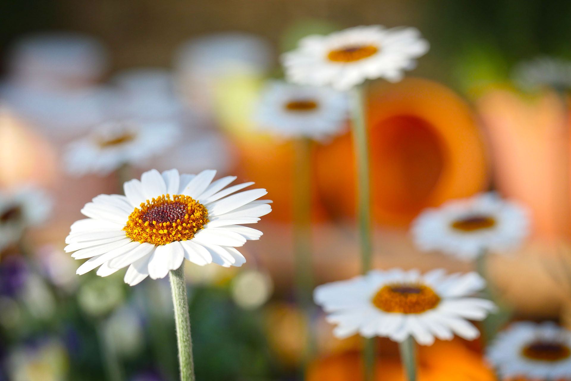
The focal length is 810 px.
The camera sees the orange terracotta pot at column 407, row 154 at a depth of 18.9 inches.
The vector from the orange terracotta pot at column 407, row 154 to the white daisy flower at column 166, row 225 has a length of 11.8 inches.
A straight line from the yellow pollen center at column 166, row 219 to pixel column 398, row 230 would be 11.6 inches long.
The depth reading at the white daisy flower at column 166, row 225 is 7.8 inches.
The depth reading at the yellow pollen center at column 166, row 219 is 7.9 inches.
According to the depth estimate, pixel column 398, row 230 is 18.9 inches from the camera.
